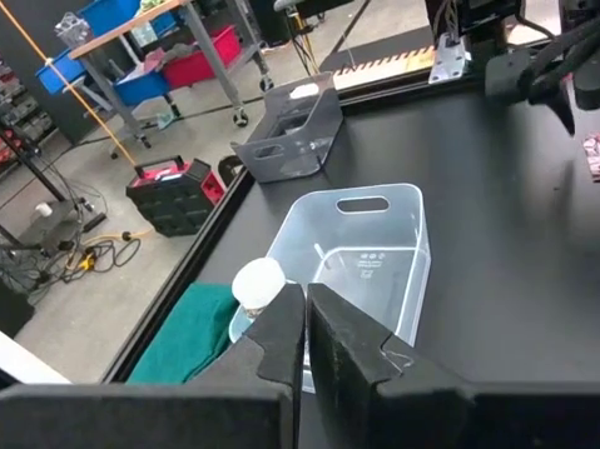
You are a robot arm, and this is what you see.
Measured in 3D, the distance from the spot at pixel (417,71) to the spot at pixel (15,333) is 269 cm.
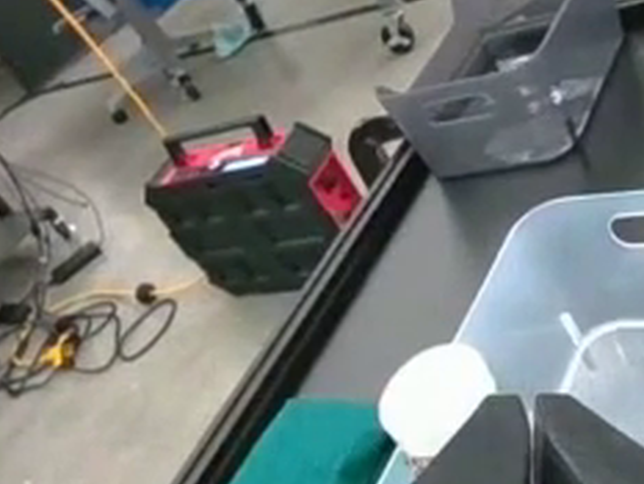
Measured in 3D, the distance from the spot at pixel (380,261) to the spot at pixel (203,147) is 183 cm.
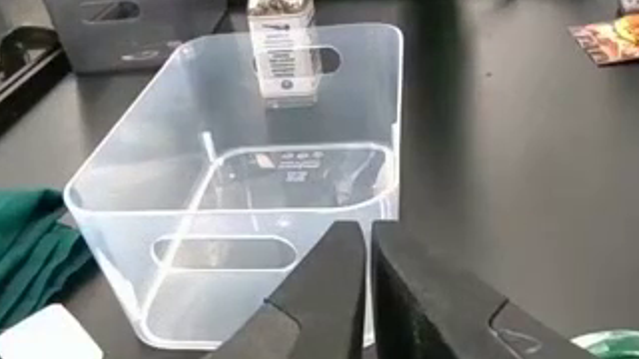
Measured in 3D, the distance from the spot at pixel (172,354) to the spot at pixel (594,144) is 28 cm.
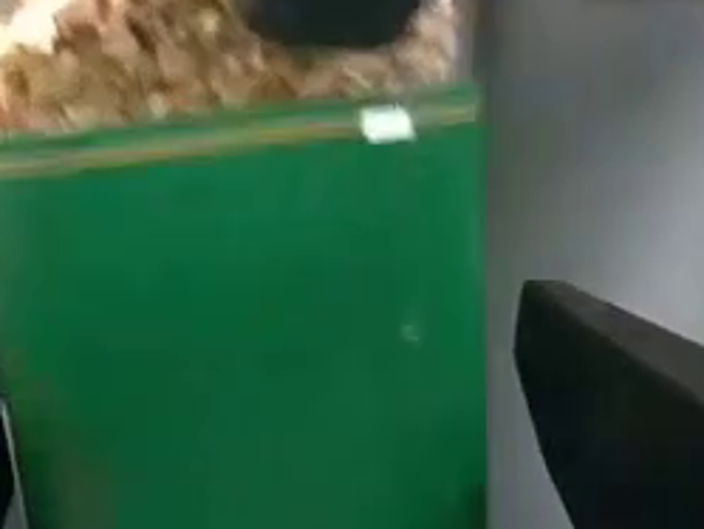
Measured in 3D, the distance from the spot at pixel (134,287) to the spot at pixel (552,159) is 27 cm.
